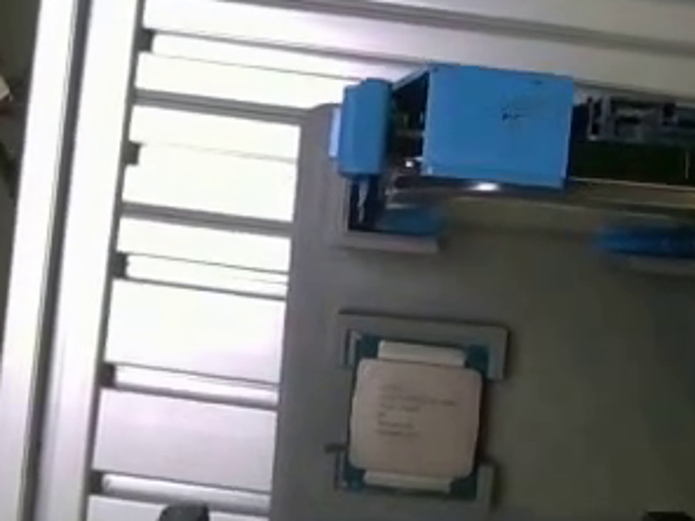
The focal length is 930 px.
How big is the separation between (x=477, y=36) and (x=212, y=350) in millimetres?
146

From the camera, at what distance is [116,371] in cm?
33.5

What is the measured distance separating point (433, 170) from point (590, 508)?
0.660 feet

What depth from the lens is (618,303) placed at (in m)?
0.320

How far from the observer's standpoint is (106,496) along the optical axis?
1.103 ft

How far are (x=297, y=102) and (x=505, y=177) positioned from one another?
0.571 feet

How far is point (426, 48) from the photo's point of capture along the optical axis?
12.84 inches

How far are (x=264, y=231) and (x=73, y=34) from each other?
9.7 centimetres

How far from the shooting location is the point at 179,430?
333 mm

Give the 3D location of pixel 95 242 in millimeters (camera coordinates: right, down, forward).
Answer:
(-90, -6, 331)

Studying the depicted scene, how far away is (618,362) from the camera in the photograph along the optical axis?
32.0 cm

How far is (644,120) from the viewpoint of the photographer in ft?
0.560

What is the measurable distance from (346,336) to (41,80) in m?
0.141

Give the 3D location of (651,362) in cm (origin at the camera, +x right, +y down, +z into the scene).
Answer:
(10.5, 3.5, 32.0)

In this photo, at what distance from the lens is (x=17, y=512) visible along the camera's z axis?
1.091 ft

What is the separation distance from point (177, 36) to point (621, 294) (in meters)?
0.180

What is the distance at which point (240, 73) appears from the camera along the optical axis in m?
0.327

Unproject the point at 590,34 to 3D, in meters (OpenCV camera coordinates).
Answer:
(0.085, -0.080, 0.325)
